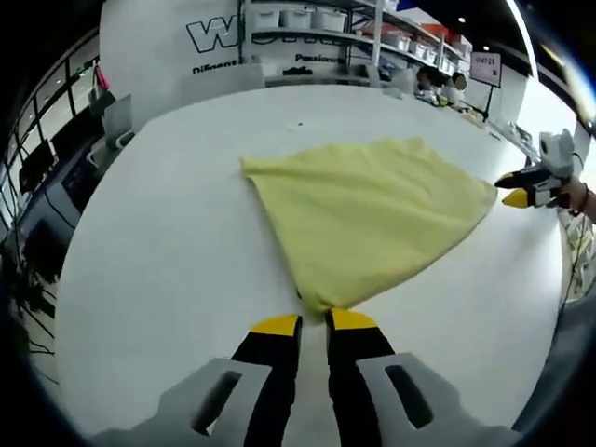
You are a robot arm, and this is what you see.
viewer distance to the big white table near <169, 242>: 17 cm.
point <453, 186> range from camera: 23 cm.
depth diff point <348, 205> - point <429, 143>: -16 cm.
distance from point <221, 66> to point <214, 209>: 248 cm.
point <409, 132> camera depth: 38 cm.
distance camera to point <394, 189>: 21 cm.
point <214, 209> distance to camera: 20 cm.
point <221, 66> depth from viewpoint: 163 cm.
